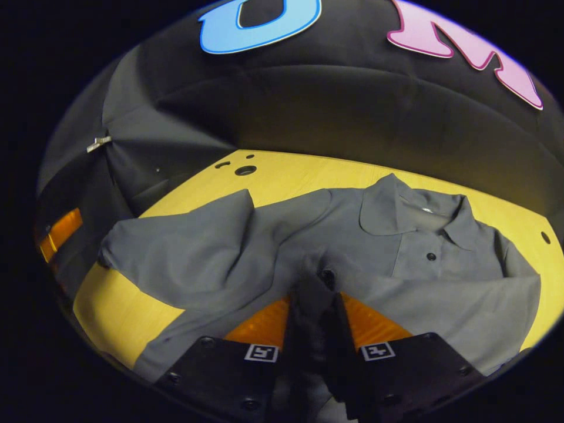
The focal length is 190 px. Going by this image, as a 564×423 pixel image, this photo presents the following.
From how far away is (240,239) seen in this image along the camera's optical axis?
0.775 feet

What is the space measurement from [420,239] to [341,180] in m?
0.206

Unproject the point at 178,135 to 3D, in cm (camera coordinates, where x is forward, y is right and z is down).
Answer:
(49.0, -34.1, -27.1)

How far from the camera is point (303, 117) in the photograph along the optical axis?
1.201 feet

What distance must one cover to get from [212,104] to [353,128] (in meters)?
0.360

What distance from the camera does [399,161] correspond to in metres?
0.358

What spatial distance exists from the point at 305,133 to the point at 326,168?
0.357ft

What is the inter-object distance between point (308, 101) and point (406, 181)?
286 mm

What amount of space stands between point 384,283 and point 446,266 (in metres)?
0.102

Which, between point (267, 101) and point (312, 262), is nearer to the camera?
point (312, 262)

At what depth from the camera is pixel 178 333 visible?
14.2cm

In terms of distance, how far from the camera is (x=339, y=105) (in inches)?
11.96

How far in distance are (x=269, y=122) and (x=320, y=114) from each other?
0.432 feet

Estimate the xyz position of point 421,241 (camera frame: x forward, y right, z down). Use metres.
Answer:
(0.210, 0.195, 0.048)

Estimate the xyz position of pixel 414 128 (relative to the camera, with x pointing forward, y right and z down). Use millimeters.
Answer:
(269, 252, -192)

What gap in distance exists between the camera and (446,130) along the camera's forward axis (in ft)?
0.747

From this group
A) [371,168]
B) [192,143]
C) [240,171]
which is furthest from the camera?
[192,143]

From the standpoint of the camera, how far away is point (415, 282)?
16.3cm

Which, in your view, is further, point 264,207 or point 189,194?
point 189,194

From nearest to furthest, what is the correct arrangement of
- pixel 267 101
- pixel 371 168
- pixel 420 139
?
pixel 420 139 < pixel 267 101 < pixel 371 168

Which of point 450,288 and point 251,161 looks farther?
point 251,161

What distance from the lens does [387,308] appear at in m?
0.148

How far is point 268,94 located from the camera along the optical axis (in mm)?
335
